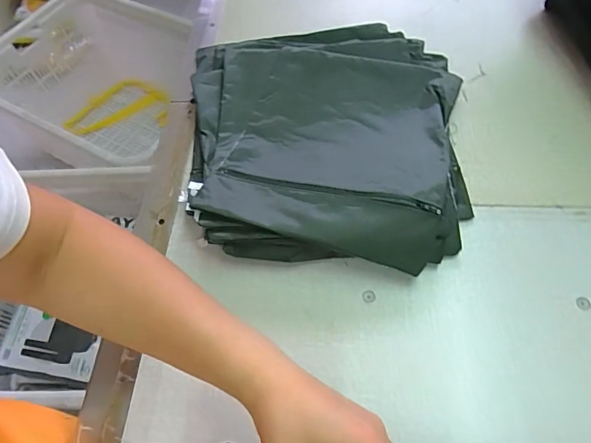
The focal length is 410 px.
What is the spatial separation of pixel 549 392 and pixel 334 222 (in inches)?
10.23

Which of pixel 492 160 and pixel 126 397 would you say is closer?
pixel 126 397

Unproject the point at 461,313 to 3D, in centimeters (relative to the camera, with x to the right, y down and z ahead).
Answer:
(17.4, 9.6, 43.6)

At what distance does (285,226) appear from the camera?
45.0 cm

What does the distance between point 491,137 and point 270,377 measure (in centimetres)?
45.1

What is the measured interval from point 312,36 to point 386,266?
0.399 meters

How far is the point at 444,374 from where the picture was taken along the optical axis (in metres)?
0.405

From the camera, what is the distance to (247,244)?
45.2cm

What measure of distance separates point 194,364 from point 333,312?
7.86 inches

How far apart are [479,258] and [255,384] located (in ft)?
1.022

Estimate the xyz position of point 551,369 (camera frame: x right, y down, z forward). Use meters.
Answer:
(0.247, 0.143, 0.402)

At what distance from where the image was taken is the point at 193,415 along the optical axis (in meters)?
0.398

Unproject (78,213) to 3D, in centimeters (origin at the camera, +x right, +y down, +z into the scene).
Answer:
(-16.2, -0.6, 30.7)

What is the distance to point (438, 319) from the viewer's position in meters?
0.434

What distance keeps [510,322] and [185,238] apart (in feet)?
1.216

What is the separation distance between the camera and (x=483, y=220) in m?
0.486

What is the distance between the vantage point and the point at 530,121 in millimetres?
564

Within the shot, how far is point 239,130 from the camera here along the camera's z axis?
1.830ft

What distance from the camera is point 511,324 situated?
1.407 feet

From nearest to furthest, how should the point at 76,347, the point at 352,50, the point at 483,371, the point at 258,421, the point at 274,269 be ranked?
the point at 258,421, the point at 483,371, the point at 274,269, the point at 352,50, the point at 76,347

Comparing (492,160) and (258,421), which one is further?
(492,160)

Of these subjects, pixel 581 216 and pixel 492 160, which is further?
pixel 492 160

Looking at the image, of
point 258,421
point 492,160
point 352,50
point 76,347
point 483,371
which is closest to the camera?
point 258,421
